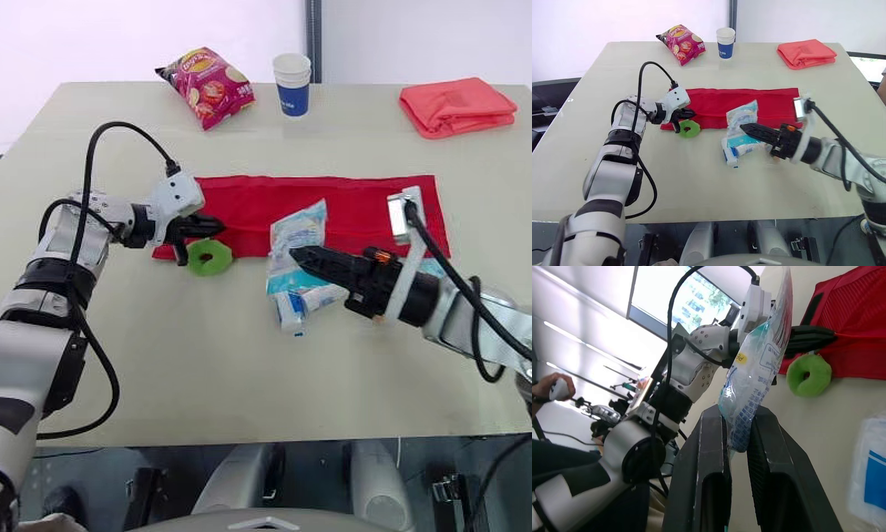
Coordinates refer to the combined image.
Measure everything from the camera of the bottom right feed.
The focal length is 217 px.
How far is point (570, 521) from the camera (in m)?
0.256
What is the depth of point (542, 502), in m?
0.250
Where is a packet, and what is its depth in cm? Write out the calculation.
Location: (758, 371)
Opposite edges: (739, 349), (780, 366)
Apparent span = √((780 - 739)² + (366 - 349)²) = 44 px
True span ≈ 1.6 cm
Distance from the camera = focal length × true span / apparent span = 217 × 1.6 / 44 = 7.9 cm
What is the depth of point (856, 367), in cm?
24.4
